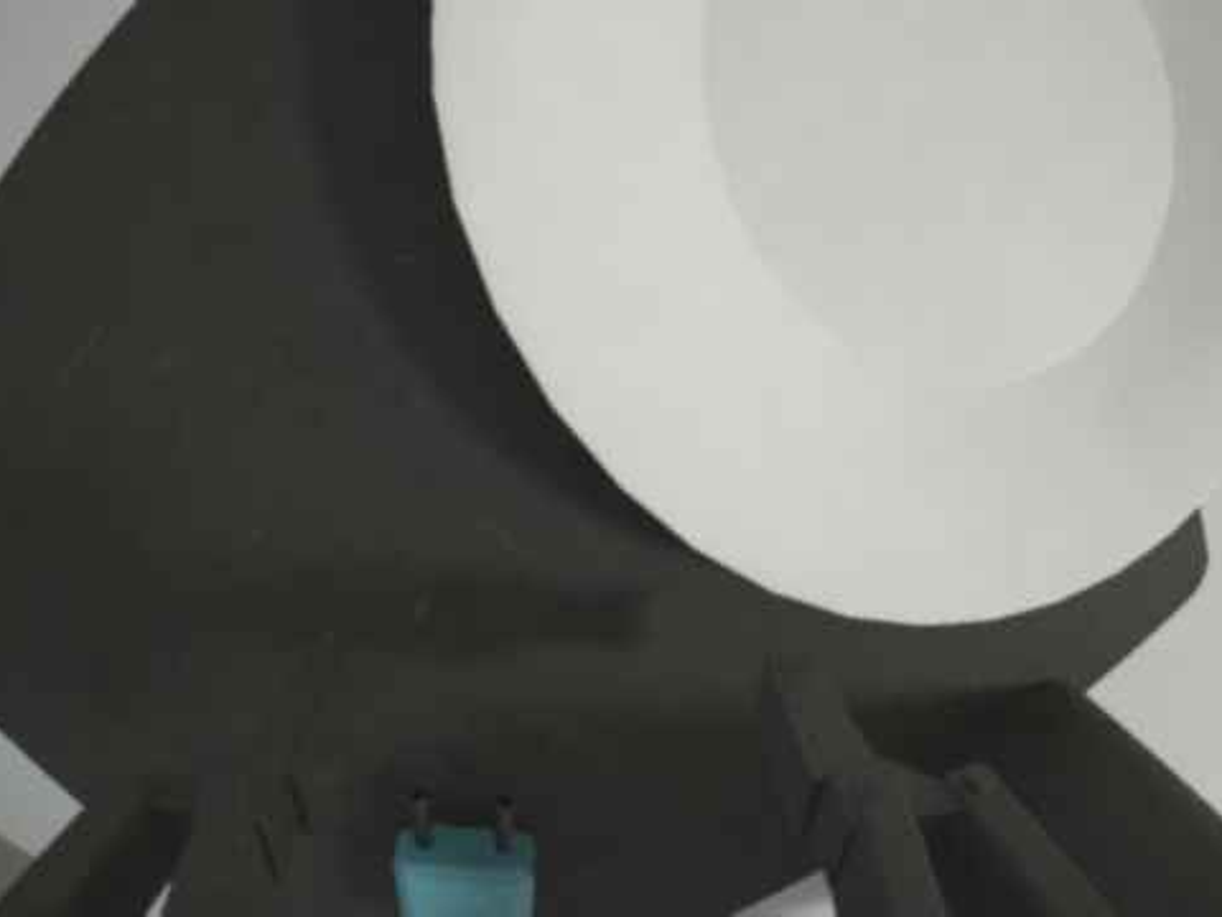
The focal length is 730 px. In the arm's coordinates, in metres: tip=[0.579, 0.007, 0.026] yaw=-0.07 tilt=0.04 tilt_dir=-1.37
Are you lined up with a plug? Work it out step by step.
Plug: pixel (464, 867)
Where the gripper would land: (556, 616)
Gap right in the image ≈ -0.021 m
Gap up in the image ≈ -0.062 m
Image right, in the arm's axes = (cos(yaw), sin(yaw)) = (cos(-0.07), sin(-0.07)) = (0.998, -0.070)
Image up, in the arm's axes = (-sin(yaw), cos(yaw)) = (0.070, 0.998)
Move = gap right · image right + gap up · image up = -0.021 · (0.998, -0.070) + (-0.062) · (0.070, 0.998) = (-0.025, -0.060) m
Goal = tip + move = (0.579, 0.007) + (-0.025, -0.060) = (0.554, -0.053) m
Distance to move = √((-0.025)² + (-0.060)²) = 0.065 m
Lined up (within 0.02 m)? 0.065 ≥ 0.02, so no
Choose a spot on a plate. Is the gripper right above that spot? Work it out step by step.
Plate: pixel (897, 268)
Where the gripper would land: (556, 616)
Gap right in the image ≈ 0.060 m
Gap up in the image ≈ 0.069 m
Image right, in the arm's axes = (cos(yaw), sin(yaw)) = (cos(-0.07), sin(-0.07)) = (0.998, -0.070)
Image up, in the arm's axes = (-sin(yaw), cos(yaw)) = (0.070, 0.998)
Move = gap right · image right + gap up · image up = 0.060 · (0.998, -0.070) + 0.069 · (0.070, 0.998) = (0.065, 0.065) m
Goal = tip + move = (0.579, 0.007) + (0.065, 0.065) = (0.644, 0.072) m
Distance to move = √(0.065² + 0.065²) = 0.092 m
Lined up (within 0.02 m)? 0.092 ≥ 0.02, so no
